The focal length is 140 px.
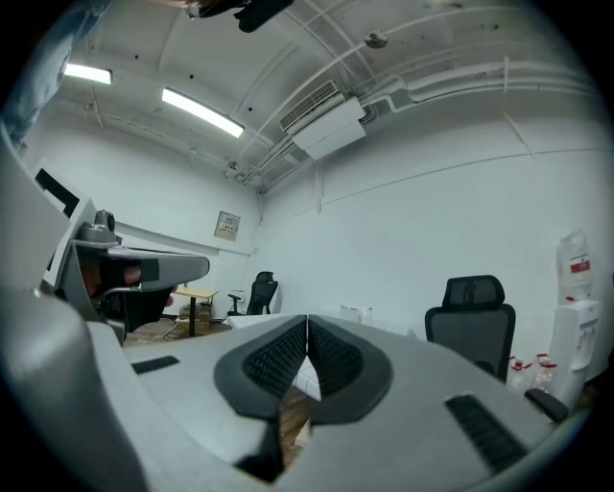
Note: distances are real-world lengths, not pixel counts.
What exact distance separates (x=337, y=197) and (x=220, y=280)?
2480 millimetres

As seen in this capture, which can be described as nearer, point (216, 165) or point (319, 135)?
point (319, 135)

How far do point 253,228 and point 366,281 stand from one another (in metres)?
2.52

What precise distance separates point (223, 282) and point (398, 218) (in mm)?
2914

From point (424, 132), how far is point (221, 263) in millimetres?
3522

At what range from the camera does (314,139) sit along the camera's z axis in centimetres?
152.3

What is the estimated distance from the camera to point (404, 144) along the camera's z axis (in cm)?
117.5

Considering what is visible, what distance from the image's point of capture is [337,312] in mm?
1363

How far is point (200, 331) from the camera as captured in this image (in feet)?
5.65

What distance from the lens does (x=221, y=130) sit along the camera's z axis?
1705mm

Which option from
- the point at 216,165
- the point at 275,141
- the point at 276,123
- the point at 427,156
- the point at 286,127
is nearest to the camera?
the point at 427,156

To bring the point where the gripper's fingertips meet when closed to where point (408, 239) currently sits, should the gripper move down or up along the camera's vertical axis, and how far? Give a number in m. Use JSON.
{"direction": "up", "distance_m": 0.094}

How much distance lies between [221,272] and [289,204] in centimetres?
179.2

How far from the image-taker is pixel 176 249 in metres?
1.96

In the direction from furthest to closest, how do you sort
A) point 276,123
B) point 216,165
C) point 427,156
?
1. point 216,165
2. point 276,123
3. point 427,156

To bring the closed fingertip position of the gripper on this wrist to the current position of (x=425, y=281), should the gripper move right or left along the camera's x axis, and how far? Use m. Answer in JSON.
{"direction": "right", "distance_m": 0.861}

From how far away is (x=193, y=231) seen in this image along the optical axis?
213.5 cm

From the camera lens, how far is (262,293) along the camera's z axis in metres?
1.81

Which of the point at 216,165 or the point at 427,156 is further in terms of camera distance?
the point at 216,165

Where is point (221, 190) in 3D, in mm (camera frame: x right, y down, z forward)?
(-1752, -1057, 2491)

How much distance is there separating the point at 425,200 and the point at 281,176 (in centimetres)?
230.1

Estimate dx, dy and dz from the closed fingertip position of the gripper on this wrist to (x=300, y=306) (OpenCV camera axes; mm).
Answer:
(-116, 712, 1625)

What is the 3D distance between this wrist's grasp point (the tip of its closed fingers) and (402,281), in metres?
1.20

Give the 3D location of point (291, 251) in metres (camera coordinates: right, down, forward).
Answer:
(-0.281, 0.094, 2.081)

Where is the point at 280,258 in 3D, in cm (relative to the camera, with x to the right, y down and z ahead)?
(-46.8, 22.2, 223.4)

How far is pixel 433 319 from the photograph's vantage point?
520 millimetres

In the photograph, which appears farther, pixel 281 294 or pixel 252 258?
pixel 252 258
